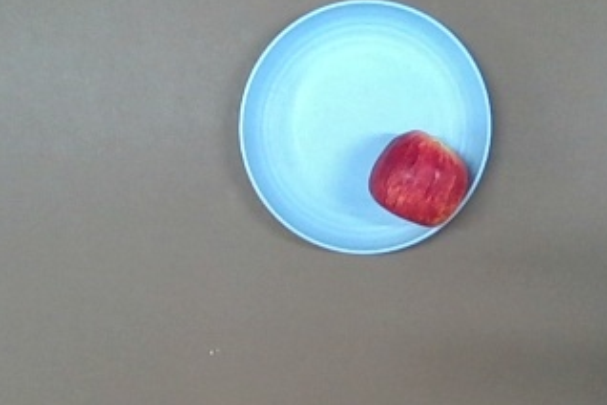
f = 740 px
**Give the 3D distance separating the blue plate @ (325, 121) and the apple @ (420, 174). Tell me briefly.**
roughly 0.096 m

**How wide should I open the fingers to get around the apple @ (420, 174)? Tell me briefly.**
My estimate is 0.076 m.

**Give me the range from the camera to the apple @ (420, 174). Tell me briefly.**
It's about 0.562 m away.

